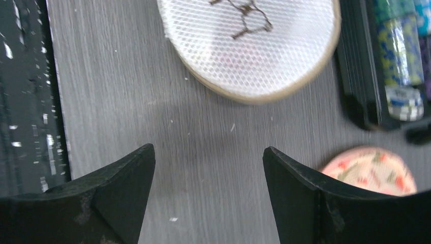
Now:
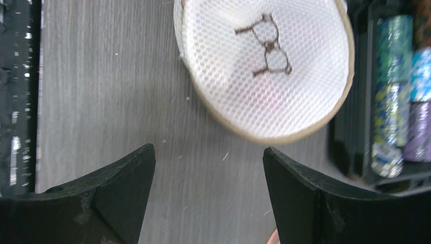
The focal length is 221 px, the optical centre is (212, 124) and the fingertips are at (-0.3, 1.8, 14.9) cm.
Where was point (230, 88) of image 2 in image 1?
[214, 54]
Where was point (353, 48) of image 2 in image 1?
out of view
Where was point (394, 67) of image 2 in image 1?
[392, 2]
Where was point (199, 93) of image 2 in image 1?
[187, 66]
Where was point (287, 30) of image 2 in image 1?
out of view
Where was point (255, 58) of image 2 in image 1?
[233, 23]
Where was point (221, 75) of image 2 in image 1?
[203, 45]
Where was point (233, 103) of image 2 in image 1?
[219, 69]
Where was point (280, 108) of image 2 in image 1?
[266, 64]
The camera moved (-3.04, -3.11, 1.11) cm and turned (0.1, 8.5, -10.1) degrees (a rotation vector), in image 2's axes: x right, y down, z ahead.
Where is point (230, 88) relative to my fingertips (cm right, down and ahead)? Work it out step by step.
Same point in image 1: (214, 54)
Lens distortion: small
Corrected for the turn = (214, 54) rotated by (-0.1, -8.5, 10.1) degrees = (194, 53)
Disparity in x = 194 - 230 = -36 px
Pixels from centre = 194 - 212 = -18 px
Depth = (focal length * move right - pixels from centre * move ahead) / disparity = (221 * (-3.04) - (-18) * 1.11) / (-36) = (-671.84 - (-19.98)) / (-36) = -651.86 / (-36) = 18.1 cm
Right of the camera = (x - centre x) * depth / focal length = (230 - 212) * 18.1 / 221 = 1.5 cm
Down from the camera = (y - centre y) * depth / focal length = (88 - 124) * 18.1 / 221 = -2.9 cm
From the fingertips = (right, down, depth) - fingertips = (1.5, -2.9, 18.1) - (-0.3, 1.8, 14.9) = (1.8, -4.7, 3.2) cm
Between the fingers? no
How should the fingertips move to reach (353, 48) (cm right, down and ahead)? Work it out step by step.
Same point in image 1: out of view, so can't triangulate
Estimated depth ~ 20.0 cm
Right of the camera ~ 12.9 cm
Down from the camera ~ -7.0 cm
From the fingertips = (right, down, depth) - fingertips = (12.9, -7.0, 20.0) - (-0.3, 1.8, 14.9) = (13.2, -8.8, 5.1) cm
Between the fingers? no
